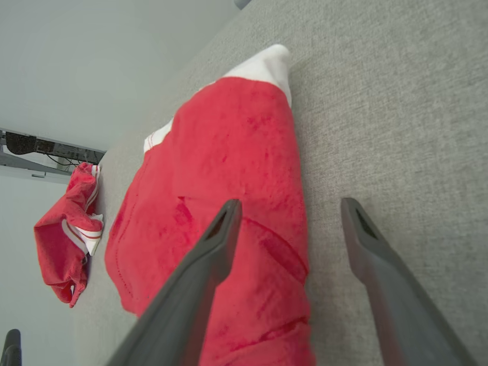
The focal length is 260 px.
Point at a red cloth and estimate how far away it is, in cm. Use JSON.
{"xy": [68, 231], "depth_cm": 42.1}
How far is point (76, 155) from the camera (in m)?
1.133
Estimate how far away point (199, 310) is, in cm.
6.7
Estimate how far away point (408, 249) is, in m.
0.097
